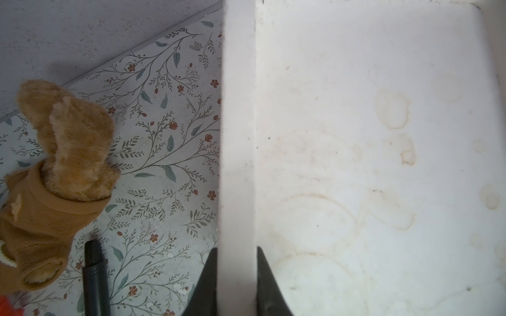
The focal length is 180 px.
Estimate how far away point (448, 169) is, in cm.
10.9
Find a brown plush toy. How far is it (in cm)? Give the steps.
Pixel: (60, 192)
Edges: (45, 286), (74, 97)
Apparent size = √((74 − 45)² + (286 − 97)²) = 191 px
Actual size ≈ 23.6 cm
Distance from the camera = focal length × actual size / apparent size = 180 × 23.6 / 191 = 22.2 cm
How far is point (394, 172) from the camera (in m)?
0.109
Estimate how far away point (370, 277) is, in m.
0.103
